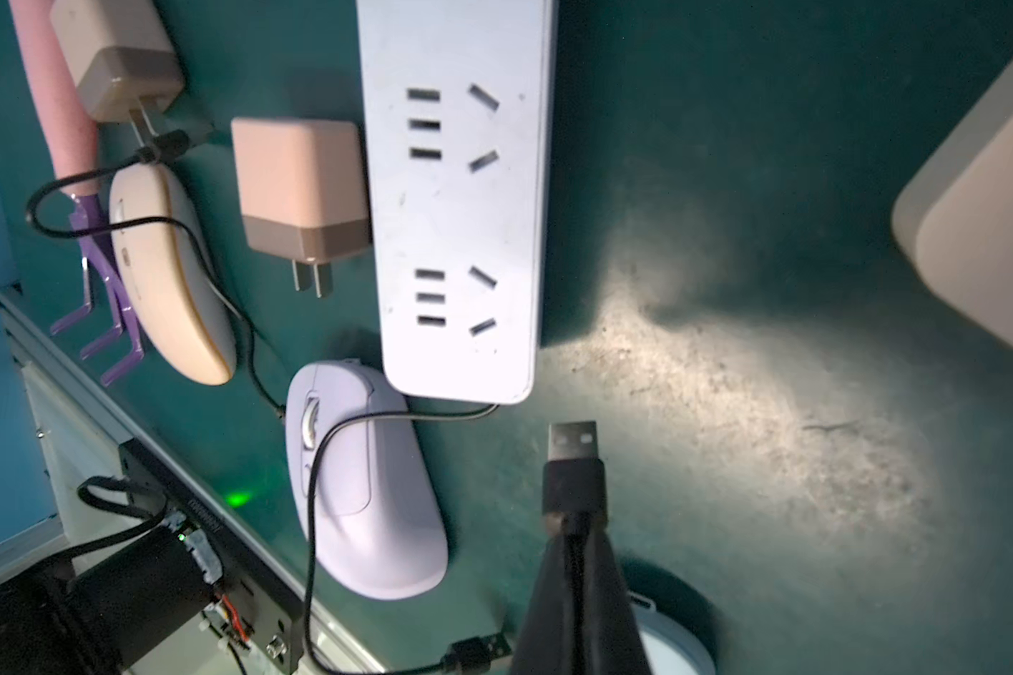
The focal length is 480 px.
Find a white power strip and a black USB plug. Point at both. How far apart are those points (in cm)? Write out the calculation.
White power strip: pixel (458, 153), depth ≈ 11.5 cm
Black USB plug: pixel (573, 457), depth ≈ 10.1 cm
Offset across the image ≈ 6.9 cm
Depth offset = 11.5 - 10.1 = 1.4 cm
Total distance = √(offset across the image² + depth offset²) = √(6.9² + 1.4²) = 7.0 cm
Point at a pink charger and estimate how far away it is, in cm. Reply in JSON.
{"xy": [300, 191], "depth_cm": 15.7}
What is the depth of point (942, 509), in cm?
11.9
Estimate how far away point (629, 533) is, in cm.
16.7
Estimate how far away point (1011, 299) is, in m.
0.080
